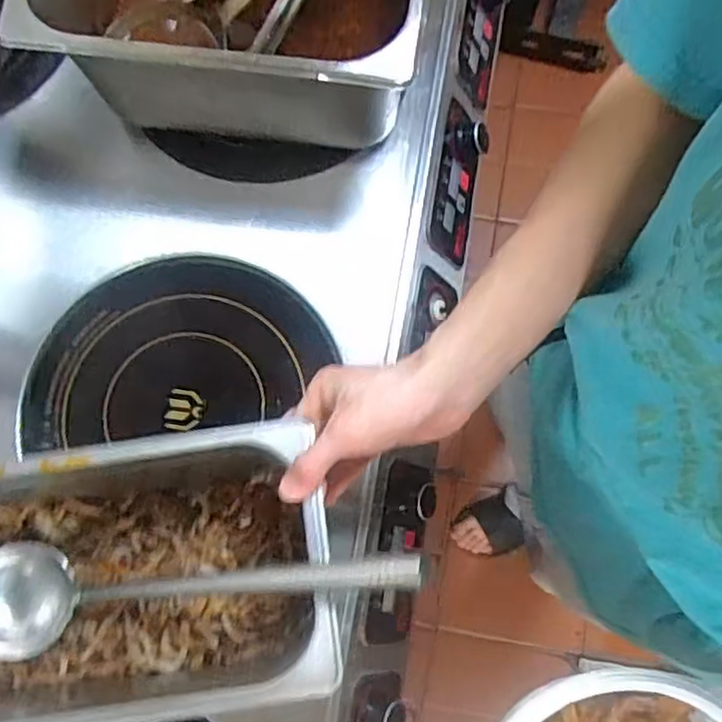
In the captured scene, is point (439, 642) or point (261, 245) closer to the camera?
point (261, 245)

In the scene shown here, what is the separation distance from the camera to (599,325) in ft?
1.300

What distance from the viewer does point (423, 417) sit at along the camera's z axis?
0.411 metres

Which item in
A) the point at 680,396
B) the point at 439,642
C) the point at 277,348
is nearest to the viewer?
the point at 680,396

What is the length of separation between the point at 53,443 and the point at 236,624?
0.237m

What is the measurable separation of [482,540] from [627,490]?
1057mm

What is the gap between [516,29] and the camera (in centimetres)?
159.1

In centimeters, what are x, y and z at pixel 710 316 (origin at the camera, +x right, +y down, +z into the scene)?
(15.0, -1.8, 29.1)

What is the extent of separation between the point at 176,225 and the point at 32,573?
418 millimetres

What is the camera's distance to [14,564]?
534mm

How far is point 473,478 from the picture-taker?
4.767 feet

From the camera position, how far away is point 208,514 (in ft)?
1.829

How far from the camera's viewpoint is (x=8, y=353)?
75.5 centimetres

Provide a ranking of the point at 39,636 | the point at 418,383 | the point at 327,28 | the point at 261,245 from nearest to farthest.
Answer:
1. the point at 418,383
2. the point at 39,636
3. the point at 327,28
4. the point at 261,245

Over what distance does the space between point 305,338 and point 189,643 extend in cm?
27.4

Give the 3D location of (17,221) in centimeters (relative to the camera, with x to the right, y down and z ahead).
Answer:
(-35.7, -14.4, 74.8)

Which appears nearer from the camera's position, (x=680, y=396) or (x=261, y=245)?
(x=680, y=396)

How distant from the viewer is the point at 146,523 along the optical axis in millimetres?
566

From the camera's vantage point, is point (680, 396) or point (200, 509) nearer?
point (680, 396)

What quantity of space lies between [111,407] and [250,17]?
42.2cm

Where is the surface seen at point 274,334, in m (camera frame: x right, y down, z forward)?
(-0.079, -0.023, 0.639)

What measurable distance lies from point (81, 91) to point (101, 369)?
0.308 meters

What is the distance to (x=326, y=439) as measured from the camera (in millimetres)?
419
